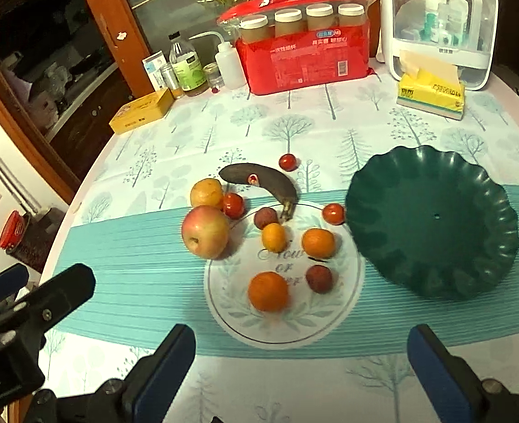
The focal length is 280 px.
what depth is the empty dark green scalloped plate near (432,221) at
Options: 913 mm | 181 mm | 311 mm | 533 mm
311 mm
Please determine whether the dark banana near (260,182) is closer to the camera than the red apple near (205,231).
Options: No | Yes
No
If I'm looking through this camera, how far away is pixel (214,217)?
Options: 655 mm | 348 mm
348 mm
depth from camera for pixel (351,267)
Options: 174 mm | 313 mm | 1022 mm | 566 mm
313 mm
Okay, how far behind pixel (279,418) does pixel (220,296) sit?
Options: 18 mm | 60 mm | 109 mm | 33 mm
109 mm
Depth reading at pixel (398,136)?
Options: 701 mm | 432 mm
432 mm
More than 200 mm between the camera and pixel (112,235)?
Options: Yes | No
Yes
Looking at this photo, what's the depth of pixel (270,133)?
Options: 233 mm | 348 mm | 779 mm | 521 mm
521 mm
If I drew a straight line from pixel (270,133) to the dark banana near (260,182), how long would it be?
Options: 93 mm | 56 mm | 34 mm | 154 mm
154 mm
